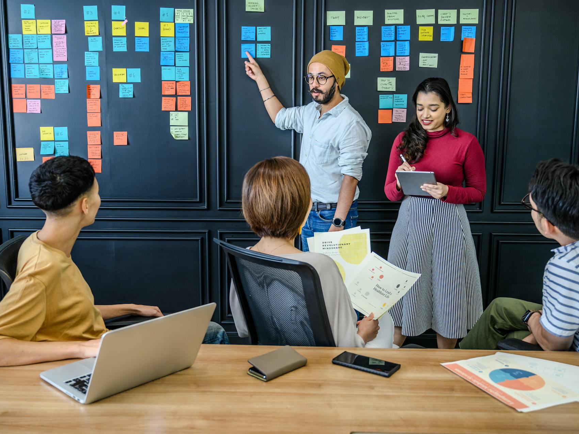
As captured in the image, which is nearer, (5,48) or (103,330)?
(103,330)

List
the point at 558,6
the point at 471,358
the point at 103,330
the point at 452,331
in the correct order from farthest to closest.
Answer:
the point at 558,6 → the point at 452,331 → the point at 103,330 → the point at 471,358

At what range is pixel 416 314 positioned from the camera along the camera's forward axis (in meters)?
2.55

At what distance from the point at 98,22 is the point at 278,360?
2885mm

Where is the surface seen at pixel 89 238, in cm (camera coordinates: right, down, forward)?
(-140, 15, 327)

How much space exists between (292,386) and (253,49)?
259 centimetres

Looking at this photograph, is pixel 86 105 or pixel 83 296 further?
pixel 86 105

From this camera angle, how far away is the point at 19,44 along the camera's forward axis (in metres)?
3.16

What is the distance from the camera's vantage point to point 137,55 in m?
3.16

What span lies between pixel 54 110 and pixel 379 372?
3004 millimetres

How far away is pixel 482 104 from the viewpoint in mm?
3126

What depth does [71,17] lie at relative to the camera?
3.13m

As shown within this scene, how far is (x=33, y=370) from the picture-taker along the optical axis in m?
1.10

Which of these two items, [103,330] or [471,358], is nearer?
[471,358]

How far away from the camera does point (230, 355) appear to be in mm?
1206

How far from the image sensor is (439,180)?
2548mm

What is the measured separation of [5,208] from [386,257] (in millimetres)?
2687

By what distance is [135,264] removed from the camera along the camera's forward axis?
331 centimetres

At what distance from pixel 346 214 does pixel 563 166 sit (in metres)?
1.51

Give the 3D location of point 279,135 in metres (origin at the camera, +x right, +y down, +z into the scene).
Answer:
(-0.07, -0.57, 3.22)

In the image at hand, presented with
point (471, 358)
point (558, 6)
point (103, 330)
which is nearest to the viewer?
point (471, 358)

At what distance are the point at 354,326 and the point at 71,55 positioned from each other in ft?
9.31

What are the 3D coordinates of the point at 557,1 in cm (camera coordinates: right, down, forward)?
(177, -142, 307)
